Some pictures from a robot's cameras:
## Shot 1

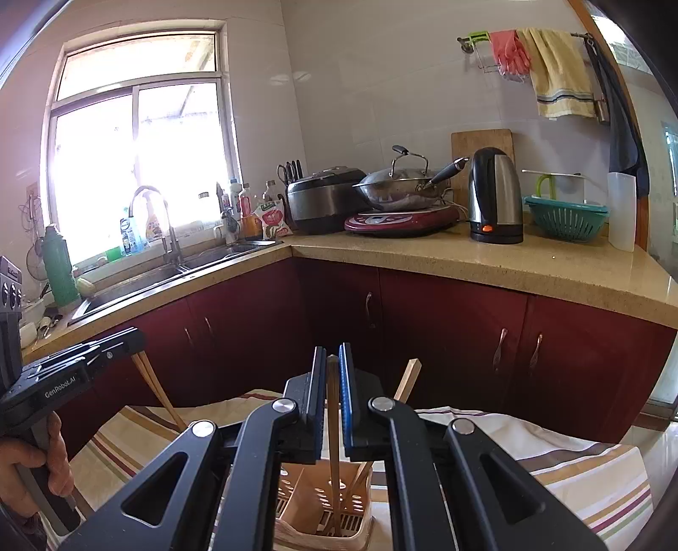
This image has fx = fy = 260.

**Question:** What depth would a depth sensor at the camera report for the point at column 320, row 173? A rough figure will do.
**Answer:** ~94 cm.

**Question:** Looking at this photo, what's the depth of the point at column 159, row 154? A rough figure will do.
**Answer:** ~102 cm.

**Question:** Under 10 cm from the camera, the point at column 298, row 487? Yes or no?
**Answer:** No.

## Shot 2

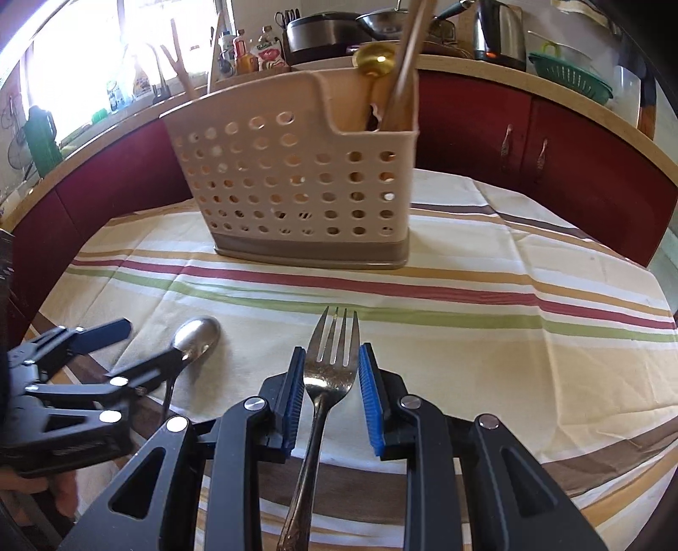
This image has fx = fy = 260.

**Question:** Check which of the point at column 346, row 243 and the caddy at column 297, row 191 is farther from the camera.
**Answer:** The point at column 346, row 243.

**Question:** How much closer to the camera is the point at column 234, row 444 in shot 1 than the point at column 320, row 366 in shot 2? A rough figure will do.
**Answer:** 5 cm.

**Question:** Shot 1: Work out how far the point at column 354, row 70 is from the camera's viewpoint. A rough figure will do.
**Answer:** ~99 cm.

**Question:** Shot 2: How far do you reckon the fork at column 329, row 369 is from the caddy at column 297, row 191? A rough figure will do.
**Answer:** ~12 cm.

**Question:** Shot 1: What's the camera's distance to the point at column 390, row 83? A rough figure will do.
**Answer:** ~90 cm.

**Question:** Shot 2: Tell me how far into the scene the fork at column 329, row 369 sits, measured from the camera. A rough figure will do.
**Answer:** ~12 cm.

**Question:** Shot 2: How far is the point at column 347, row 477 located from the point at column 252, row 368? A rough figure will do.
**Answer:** ~9 cm.

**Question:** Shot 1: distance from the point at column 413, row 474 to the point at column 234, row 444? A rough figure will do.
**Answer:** ~5 cm.

